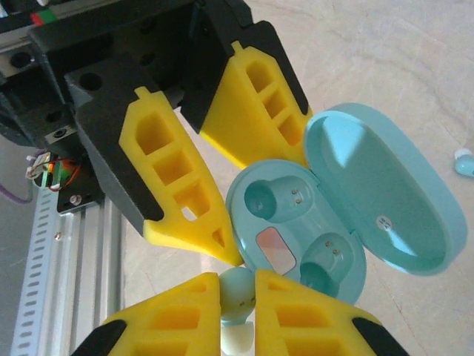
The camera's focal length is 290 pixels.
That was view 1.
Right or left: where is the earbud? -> right
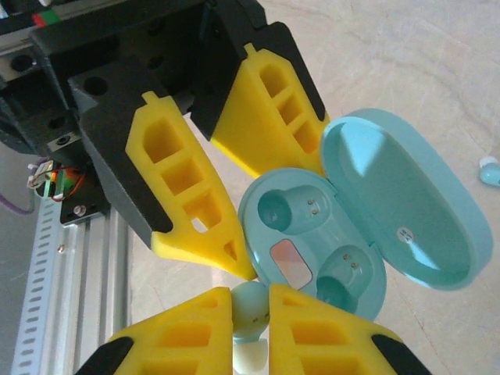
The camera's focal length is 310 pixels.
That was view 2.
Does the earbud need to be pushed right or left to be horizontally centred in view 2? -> left
